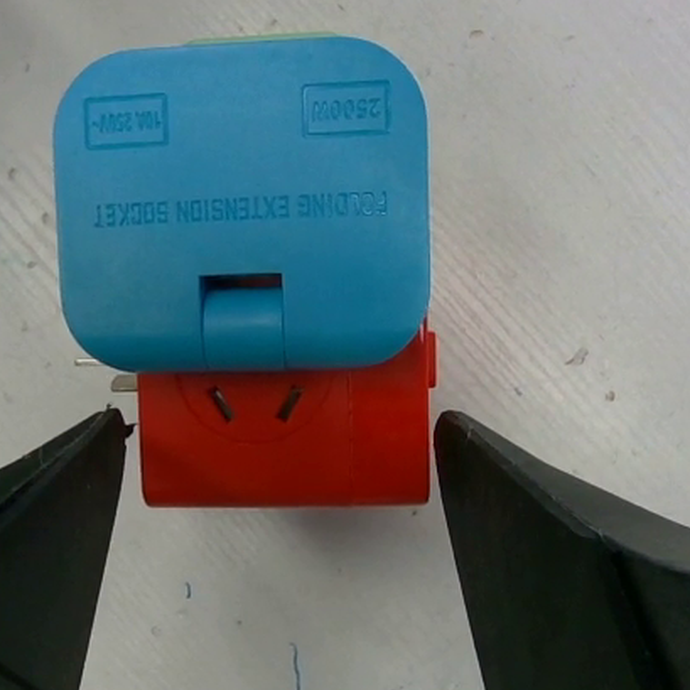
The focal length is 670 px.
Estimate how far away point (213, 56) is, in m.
0.11
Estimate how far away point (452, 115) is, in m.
0.20
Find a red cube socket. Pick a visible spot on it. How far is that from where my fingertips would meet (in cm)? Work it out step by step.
Where the fingertips would meet: at (278, 428), depth ≈ 14.9 cm
Red cube socket: at (280, 437), depth ≈ 13.4 cm
Forward = object depth - fingertip depth = 13.4 - 14.9 = -1.5 cm
Right of the fingertips ≈ 0.1 cm
Down from the fingertips ≈ 0.0 cm
Distance = √(forward² + right² + down²) = √((-1.5)² + 0.1² + 0.0²) = 1.5 cm
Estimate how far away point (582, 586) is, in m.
0.08
